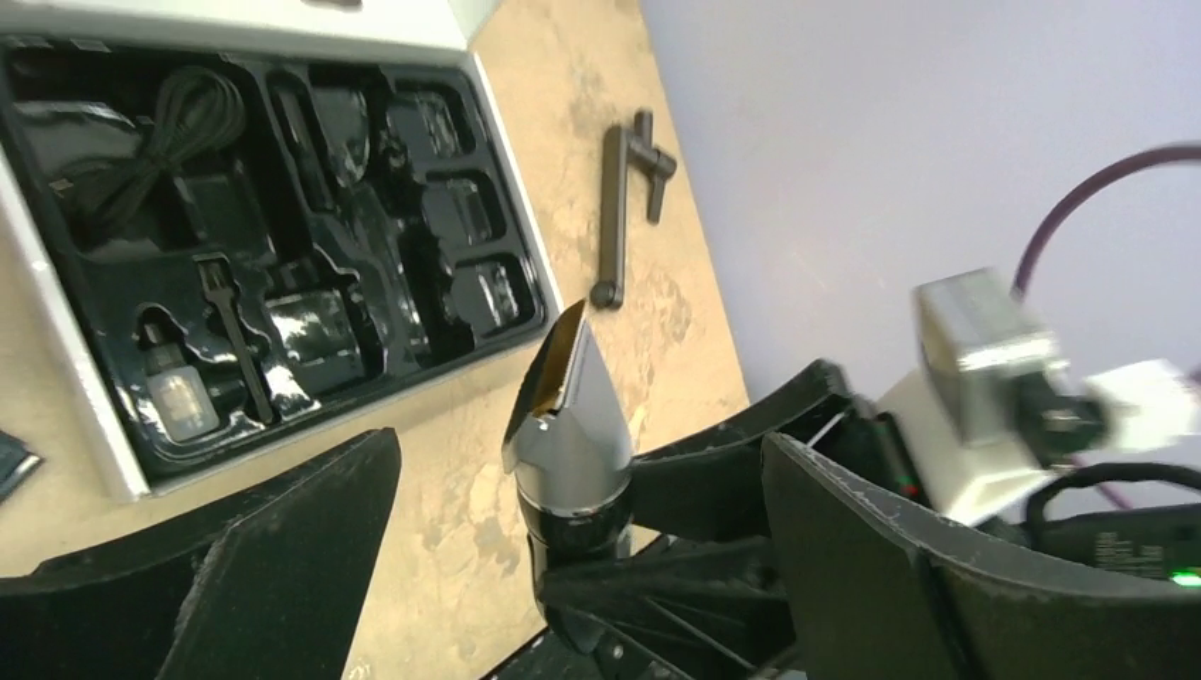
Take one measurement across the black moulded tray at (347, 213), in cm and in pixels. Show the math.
Actual span ~ 26.0 cm
Edge pixels: (58, 272), (479, 109)
Apparent span = sqrt((479 - 58)**2 + (272 - 109)**2) = 451 px
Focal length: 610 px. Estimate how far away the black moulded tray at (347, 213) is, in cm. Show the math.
Depth = focal length * actual span / apparent span = 610 * 26.0 / 451 = 35.2 cm
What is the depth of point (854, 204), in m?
0.653
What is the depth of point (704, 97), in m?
0.725
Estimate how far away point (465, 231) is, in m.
0.412
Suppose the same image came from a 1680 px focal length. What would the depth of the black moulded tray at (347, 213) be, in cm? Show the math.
Depth = focal length * actual span / apparent span = 1680 * 26.0 / 451 = 96.9 cm
